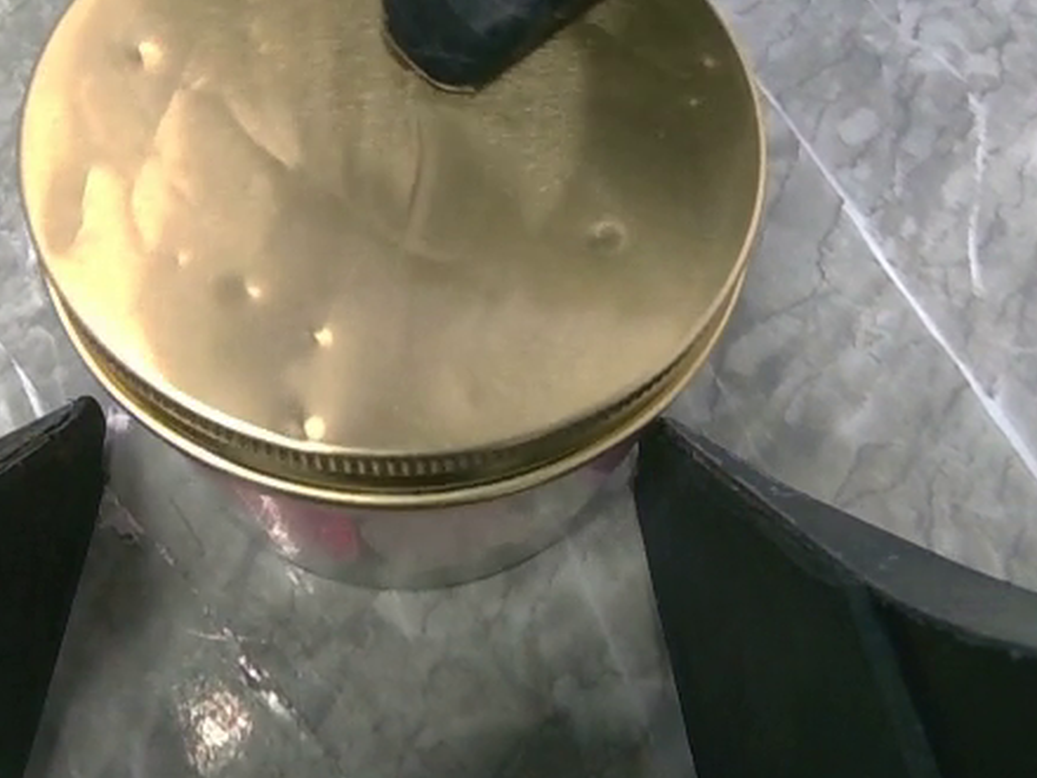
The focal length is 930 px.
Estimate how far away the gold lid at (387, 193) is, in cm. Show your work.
Real span ≈ 7.8 cm
Opposite edges: (34, 82), (728, 302)
Span in pixels = √((728 − 34)² + (302 − 82)²) = 728 px
Depth = focal length × real span / span in pixels = 930 × 7.8 / 728 = 10.0 cm
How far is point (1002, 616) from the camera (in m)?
0.073
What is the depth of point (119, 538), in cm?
14.8
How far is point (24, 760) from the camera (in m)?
0.120
